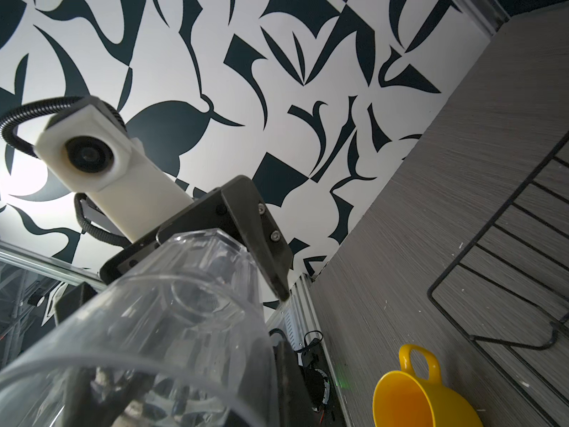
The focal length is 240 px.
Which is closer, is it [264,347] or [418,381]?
[264,347]

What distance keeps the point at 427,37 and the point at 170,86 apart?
21.48 inches

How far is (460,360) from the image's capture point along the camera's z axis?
325 mm

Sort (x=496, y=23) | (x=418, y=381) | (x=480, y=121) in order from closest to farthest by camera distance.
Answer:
(x=418, y=381) → (x=480, y=121) → (x=496, y=23)

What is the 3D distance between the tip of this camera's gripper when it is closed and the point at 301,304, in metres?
0.606

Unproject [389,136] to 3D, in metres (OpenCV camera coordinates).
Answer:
(0.253, -0.173, 0.593)

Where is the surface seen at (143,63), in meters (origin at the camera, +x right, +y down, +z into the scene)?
(-0.286, -0.283, 0.471)

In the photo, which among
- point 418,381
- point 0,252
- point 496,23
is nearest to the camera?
point 418,381

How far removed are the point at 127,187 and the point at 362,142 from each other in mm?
548

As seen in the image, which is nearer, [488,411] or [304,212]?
[488,411]

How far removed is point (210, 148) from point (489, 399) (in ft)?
1.964

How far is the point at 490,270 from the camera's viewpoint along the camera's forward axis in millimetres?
336

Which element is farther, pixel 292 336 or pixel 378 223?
pixel 292 336

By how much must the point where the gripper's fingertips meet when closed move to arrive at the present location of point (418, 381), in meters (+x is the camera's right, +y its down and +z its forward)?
(0.151, 0.122, 0.176)

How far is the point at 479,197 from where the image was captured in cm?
38.9

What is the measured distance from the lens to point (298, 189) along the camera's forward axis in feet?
2.034

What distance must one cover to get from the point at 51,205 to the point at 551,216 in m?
0.940

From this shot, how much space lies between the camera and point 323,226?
0.673m

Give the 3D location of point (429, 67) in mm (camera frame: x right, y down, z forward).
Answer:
(316, -297, 539)

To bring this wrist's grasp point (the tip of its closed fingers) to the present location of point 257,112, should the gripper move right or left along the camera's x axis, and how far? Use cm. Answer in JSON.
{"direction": "left", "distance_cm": 5.8}

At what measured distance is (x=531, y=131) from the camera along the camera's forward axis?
14.51 inches

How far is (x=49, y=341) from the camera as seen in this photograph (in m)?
0.057

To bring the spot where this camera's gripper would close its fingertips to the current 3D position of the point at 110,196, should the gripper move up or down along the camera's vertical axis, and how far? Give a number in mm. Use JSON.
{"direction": "up", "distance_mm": 61}

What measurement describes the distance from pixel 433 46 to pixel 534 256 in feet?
1.431

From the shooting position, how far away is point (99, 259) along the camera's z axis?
0.635 meters

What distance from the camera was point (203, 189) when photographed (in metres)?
0.587

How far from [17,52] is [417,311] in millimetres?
852
